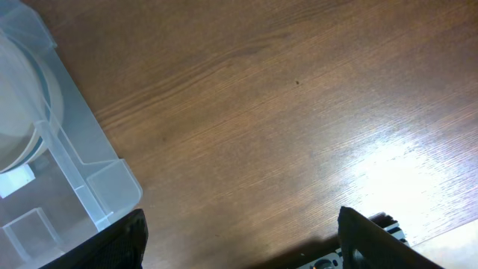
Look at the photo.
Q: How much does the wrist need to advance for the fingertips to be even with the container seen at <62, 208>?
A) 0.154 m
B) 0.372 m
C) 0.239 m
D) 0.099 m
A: C) 0.239 m
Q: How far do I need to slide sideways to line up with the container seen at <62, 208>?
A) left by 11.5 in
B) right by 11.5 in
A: A) left by 11.5 in
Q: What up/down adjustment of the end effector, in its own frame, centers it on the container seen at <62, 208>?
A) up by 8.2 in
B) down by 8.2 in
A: B) down by 8.2 in
